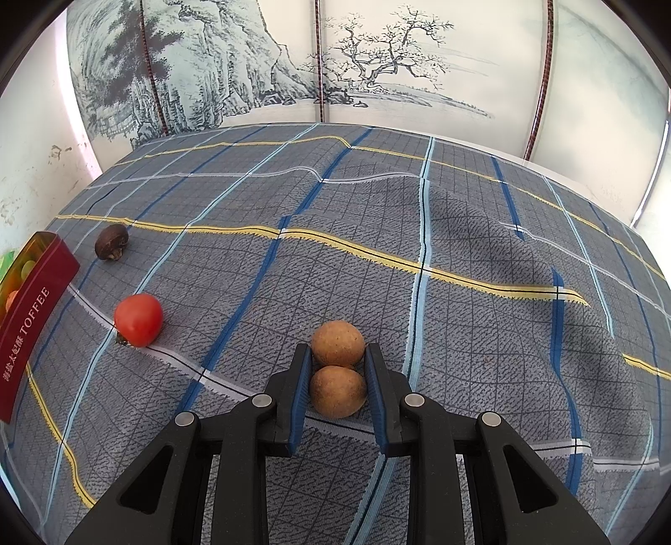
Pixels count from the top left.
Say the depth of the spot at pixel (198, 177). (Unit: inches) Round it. 11
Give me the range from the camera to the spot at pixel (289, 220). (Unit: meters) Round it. 0.19
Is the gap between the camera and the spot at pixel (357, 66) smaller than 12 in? no
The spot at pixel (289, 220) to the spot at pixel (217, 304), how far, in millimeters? 82
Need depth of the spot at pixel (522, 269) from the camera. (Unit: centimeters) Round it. 14
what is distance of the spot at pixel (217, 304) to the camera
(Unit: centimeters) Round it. 15
